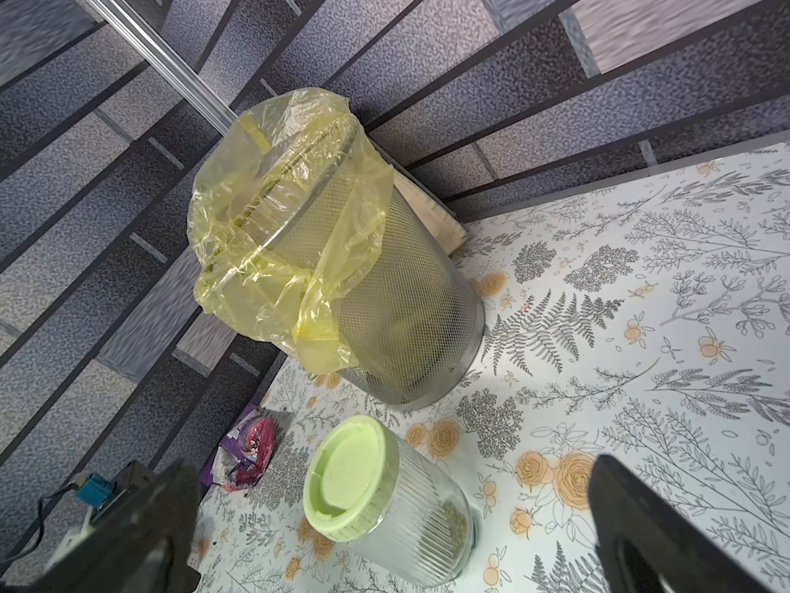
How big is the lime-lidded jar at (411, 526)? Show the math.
Physical size: about 14.5 cm
Endpoints: (316, 451), (463, 567)
Apparent size = sqrt((463 - 316)^2 + (567 - 451)^2) = 187 px
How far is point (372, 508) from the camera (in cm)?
26.9
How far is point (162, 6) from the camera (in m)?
0.679
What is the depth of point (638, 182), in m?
0.472
